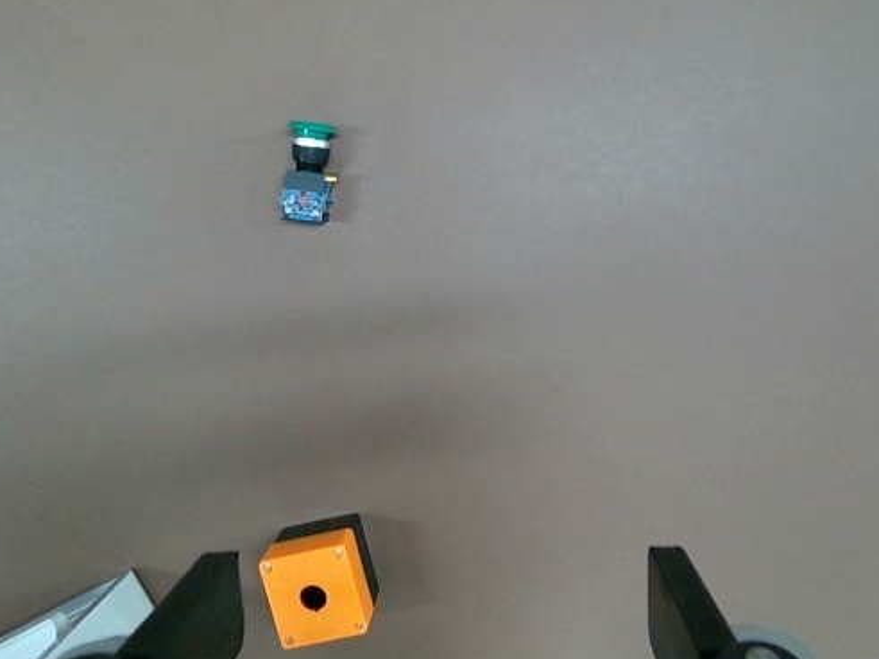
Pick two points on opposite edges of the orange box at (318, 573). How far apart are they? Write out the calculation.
Actual size ≈ 9.6 cm
Edges: (308, 524), (332, 640)
Apparent size = √((332 − 308)² + (640 − 524)²) = 118 px
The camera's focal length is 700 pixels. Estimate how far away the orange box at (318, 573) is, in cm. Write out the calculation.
Distance from the camera = focal length × actual size / apparent size = 700 × 9.6 / 118 = 56.9 cm
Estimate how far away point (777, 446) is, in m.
0.605
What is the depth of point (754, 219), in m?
0.578
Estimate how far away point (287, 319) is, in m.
0.591
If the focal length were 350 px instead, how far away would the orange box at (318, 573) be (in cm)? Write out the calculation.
Distance from the camera = focal length × actual size / apparent size = 350 × 9.6 / 118 = 28.5 cm
